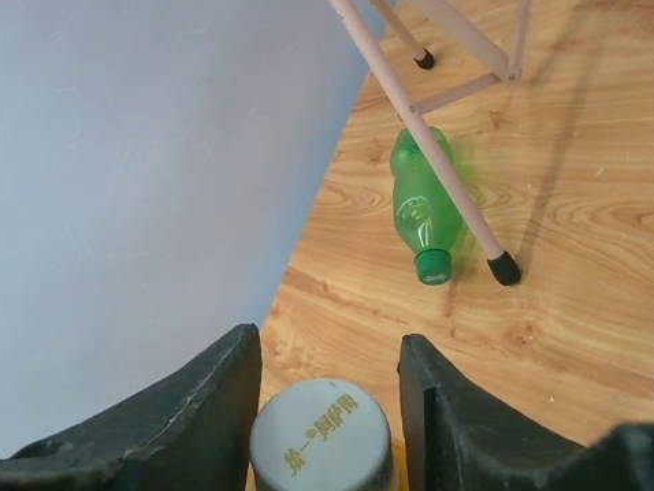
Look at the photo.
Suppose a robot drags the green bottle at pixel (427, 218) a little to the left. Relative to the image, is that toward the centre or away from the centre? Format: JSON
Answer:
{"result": "toward the centre"}
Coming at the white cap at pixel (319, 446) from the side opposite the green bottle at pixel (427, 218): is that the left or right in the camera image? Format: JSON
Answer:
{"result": "left"}
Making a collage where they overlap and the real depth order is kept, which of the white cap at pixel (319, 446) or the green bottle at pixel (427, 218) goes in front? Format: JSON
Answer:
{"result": "the white cap"}
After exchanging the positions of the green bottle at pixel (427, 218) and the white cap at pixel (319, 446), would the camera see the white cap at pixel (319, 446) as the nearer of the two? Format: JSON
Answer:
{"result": "no"}
